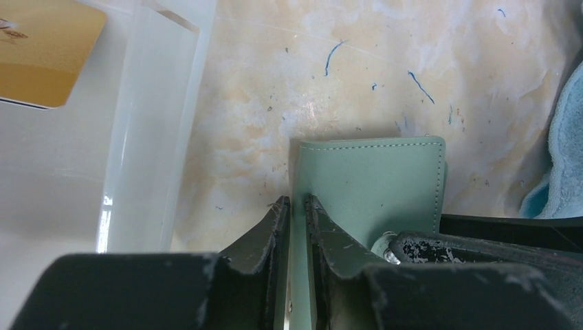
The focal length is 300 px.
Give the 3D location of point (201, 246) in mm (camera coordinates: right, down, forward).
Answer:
(-47, 41, 147)

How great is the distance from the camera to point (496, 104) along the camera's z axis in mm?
178

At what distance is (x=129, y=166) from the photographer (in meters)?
0.131

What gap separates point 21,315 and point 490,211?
226mm

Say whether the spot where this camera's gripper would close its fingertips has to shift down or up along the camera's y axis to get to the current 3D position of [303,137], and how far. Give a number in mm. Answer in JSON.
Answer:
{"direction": "up", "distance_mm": 33}

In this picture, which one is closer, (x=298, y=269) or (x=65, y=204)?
(x=65, y=204)

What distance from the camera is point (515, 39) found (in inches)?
6.82

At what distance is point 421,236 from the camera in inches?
5.30

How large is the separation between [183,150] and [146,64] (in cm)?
4.0

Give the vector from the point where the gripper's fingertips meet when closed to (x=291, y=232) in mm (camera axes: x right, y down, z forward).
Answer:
(-3, 15, 3)

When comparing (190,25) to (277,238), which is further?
(190,25)

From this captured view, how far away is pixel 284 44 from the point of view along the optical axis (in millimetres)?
140

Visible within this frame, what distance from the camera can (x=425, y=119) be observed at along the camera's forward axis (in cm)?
16.7

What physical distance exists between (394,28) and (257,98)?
80mm

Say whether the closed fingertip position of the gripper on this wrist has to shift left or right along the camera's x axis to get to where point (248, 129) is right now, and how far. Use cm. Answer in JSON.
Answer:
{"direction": "left", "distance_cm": 2.3}

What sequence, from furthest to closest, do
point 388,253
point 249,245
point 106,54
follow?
1. point 388,253
2. point 106,54
3. point 249,245

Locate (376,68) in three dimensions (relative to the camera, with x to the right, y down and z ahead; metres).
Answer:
(0.042, -0.050, 0.154)

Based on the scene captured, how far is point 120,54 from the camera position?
0.401ft

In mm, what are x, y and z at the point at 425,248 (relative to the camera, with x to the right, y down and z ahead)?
(58, 37, 132)

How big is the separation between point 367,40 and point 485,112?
88 mm

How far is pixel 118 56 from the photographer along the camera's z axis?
0.122m

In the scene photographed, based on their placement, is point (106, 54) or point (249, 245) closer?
point (249, 245)

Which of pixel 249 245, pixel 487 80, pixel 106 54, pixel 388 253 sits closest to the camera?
pixel 249 245

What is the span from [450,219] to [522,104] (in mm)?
91

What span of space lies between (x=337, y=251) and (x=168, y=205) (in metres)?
0.091

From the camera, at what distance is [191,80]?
0.132 m

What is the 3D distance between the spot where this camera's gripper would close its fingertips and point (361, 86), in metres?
0.069
